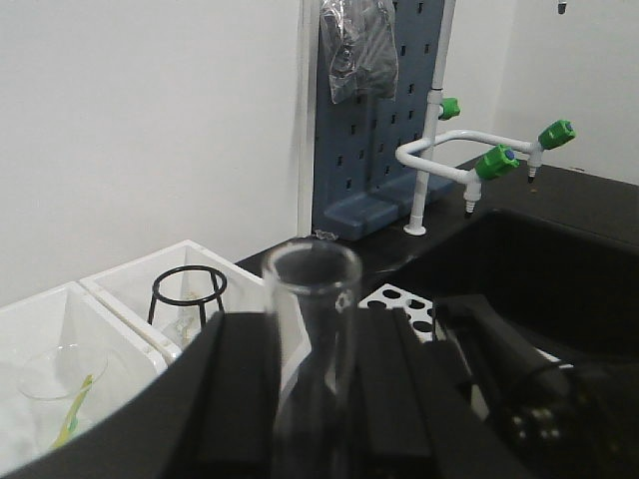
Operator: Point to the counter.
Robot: x=589, y=200
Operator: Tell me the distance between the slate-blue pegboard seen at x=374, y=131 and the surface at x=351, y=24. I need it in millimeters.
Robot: ~244 mm
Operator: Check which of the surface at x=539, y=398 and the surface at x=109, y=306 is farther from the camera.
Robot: The surface at x=109, y=306
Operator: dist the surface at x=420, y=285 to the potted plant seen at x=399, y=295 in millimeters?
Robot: I'd need a view that shows the potted plant, and this one doesn't.
